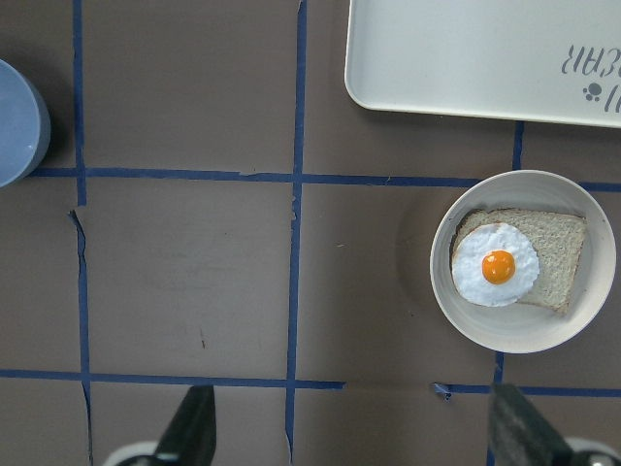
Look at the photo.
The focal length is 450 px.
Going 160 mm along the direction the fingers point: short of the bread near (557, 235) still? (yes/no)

Yes

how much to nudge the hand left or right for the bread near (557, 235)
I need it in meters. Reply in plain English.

To be in line with the bread near (557, 235), the fingertips should slide 0.251 m to the right.

